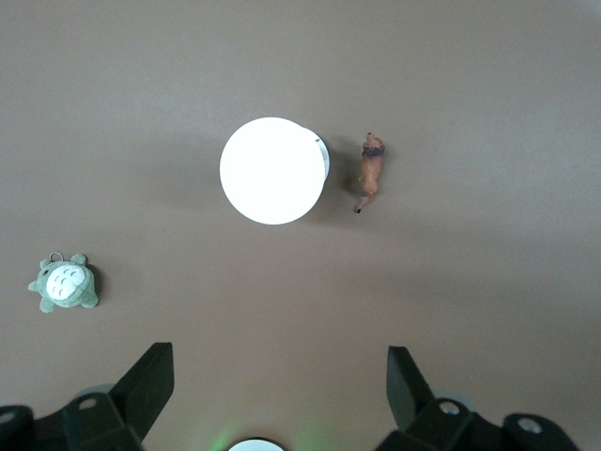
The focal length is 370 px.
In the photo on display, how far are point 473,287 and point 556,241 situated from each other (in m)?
0.160

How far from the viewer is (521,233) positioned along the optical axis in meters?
0.626

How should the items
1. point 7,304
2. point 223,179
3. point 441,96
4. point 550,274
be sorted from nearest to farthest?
1. point 223,179
2. point 441,96
3. point 550,274
4. point 7,304

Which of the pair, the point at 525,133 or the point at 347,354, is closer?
the point at 525,133

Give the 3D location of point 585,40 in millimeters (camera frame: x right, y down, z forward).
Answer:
(442, -296, 568)

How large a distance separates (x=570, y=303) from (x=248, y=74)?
69.0 cm

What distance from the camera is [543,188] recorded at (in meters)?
0.611

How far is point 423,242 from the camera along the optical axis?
0.636 meters

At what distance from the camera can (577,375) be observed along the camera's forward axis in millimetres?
671

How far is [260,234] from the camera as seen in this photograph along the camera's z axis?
0.643 meters

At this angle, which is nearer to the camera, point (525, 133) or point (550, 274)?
point (525, 133)

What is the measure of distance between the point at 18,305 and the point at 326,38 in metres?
0.739

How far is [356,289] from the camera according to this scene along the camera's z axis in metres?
0.656

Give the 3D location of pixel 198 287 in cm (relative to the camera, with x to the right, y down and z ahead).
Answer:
(-19.2, 10.7, 66.6)

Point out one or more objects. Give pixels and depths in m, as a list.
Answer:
- brown-orange lion statue (371, 171): 0.558 m

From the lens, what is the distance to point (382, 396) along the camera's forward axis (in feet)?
2.276

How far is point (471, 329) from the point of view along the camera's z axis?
0.662 meters

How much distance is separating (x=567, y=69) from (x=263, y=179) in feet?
1.764
